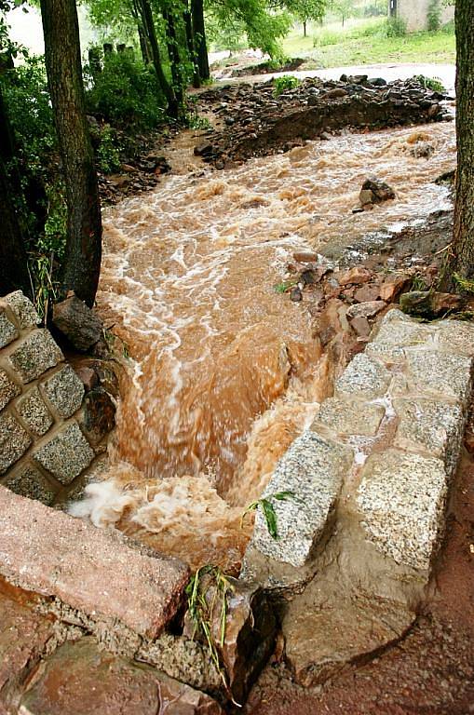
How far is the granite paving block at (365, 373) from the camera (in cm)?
270.9
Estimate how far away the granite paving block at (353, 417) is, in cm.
246.3
